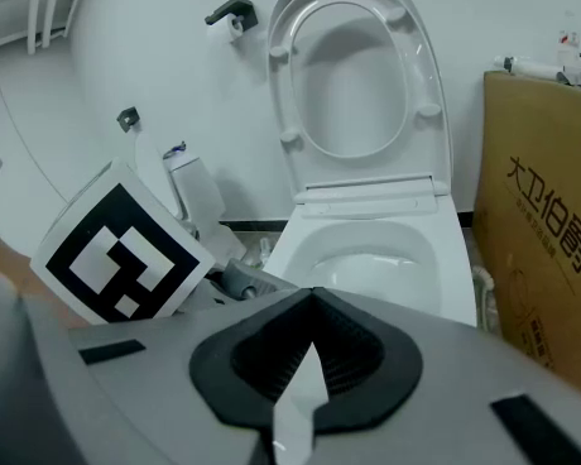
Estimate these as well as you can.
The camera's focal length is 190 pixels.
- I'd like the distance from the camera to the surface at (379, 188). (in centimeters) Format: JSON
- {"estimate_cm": 39.0}
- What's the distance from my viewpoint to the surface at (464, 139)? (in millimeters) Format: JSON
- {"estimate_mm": 467}
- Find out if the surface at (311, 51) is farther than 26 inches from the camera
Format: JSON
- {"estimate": false}
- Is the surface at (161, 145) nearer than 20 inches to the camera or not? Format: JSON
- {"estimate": false}
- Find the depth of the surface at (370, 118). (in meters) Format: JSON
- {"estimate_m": 0.350}
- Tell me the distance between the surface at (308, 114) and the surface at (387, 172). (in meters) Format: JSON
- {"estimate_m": 0.230}
